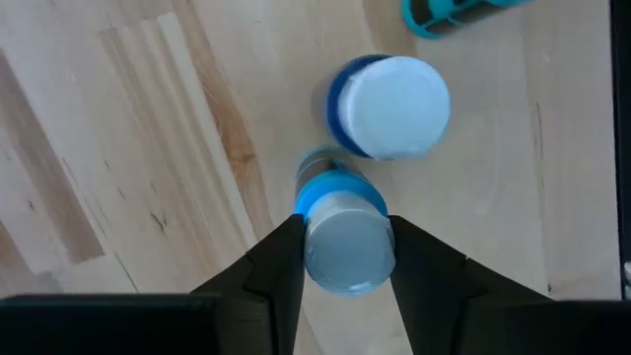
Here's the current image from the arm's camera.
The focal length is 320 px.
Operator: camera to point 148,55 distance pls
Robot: 16.4 centimeters
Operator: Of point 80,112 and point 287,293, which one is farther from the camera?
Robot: point 80,112
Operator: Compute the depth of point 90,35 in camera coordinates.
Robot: 15.9 centimeters
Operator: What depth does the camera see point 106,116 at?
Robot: 16.9 centimeters
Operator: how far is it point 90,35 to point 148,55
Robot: 2.9 centimeters
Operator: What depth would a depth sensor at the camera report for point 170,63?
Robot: 16.5 centimeters
